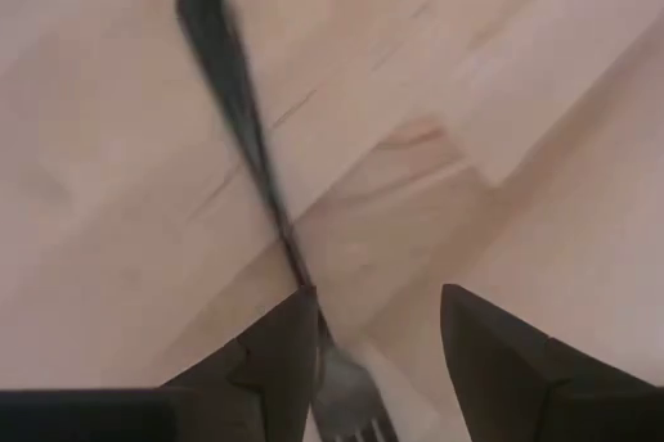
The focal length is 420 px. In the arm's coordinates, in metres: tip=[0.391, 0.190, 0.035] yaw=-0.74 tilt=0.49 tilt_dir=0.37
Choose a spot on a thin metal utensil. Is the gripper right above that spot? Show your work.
Thin metal utensil: pixel (357, 433)
Spot straight below the gripper: (345, 291)
Error right in the picture ≈ 0.005 m
Error up in the picture ≈ -0.052 m
Picture right, in the arm's axes = (cos(yaw), sin(yaw)) = (cos(-0.74), sin(-0.74)) = (0.738, -0.674)
Picture up, in the arm's axes = (-sin(yaw), cos(yaw)) = (0.674, 0.738)
Move = error right * picture right + error up * picture up = 0.005 * (0.738, -0.674) + (-0.052) * (0.674, 0.738) = (-0.031, -0.042) m
Target = tip + move = (0.391, 0.190) + (-0.031, -0.042) = (0.360, 0.148) m
Length of the move = sqrt((-0.031)^2 + (-0.042)^2) = 0.052 m
Lined up (within 0.02 m)? 0.052 >= 0.02, so no
